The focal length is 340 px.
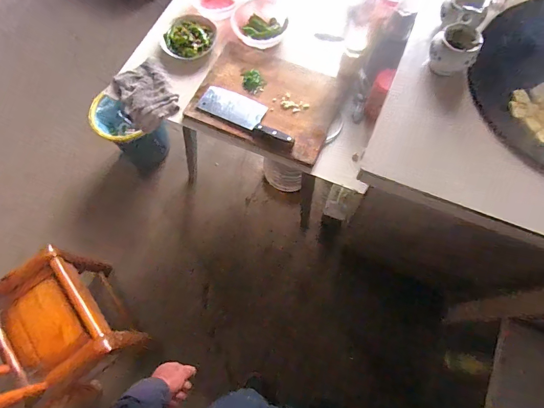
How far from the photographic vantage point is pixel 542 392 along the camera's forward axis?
0.777 metres

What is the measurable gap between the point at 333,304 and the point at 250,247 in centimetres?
43.4

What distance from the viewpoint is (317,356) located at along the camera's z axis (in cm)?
135.6

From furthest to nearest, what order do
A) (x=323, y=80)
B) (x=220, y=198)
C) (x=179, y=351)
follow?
(x=220, y=198) > (x=179, y=351) > (x=323, y=80)

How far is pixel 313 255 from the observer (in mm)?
1466

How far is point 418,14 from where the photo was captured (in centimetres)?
83.8

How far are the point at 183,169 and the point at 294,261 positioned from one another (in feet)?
2.242

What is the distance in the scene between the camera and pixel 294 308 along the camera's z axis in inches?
56.64

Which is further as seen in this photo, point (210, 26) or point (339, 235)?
point (339, 235)

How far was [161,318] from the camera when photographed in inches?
58.79

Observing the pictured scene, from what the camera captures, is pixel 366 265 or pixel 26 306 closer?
pixel 26 306

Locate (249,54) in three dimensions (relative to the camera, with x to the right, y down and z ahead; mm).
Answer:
(-71, -468, 1060)

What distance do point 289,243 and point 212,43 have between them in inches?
33.38

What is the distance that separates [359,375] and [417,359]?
23.8 cm

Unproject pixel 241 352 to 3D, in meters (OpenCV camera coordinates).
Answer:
(-0.123, 0.599, 1.367)

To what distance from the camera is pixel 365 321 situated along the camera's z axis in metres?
1.315

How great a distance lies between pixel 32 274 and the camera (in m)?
1.102

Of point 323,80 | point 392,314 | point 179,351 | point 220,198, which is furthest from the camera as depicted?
point 220,198

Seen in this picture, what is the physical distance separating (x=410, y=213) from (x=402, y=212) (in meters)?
0.028

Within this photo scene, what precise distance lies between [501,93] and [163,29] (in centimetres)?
103.3

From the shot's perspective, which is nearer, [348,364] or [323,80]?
[323,80]

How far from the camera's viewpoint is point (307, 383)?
133.3cm

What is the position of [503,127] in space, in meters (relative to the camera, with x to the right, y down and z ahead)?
(0.635, -0.210, 0.930)
